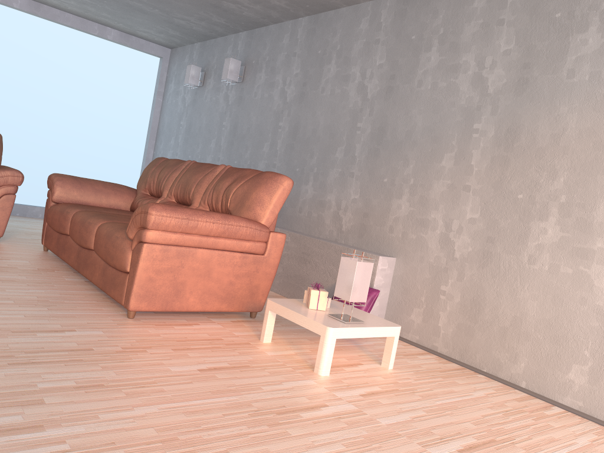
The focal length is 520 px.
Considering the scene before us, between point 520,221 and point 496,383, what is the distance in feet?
3.05

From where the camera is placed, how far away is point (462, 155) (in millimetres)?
3360

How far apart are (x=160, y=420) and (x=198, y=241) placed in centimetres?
132

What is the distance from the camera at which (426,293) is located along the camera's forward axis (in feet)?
11.4

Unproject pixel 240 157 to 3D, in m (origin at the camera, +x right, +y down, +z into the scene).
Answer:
(-0.64, -0.71, 5.40)

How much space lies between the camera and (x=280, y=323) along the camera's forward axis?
11.1ft

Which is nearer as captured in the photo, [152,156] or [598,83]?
[598,83]

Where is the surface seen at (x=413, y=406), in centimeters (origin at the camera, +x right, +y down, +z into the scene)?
(50, 81, 235)

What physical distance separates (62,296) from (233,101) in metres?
3.18

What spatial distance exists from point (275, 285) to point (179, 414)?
2.61 metres

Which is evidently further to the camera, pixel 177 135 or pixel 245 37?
pixel 177 135

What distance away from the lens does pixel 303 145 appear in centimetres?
462

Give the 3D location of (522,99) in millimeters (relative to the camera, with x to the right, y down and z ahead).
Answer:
(1301, -751, 3090)

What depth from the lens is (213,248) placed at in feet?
9.96

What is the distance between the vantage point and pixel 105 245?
3129mm

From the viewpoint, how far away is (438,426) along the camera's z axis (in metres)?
2.16

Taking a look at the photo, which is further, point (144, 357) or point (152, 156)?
point (152, 156)

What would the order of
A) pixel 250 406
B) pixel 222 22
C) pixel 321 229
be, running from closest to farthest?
pixel 250 406 → pixel 321 229 → pixel 222 22

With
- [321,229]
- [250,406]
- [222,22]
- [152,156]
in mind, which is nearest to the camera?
[250,406]

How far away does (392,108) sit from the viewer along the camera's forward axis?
3.87 meters

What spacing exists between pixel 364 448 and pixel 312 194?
282cm

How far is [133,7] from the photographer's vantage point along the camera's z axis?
551cm

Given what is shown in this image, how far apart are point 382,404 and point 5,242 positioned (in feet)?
11.9
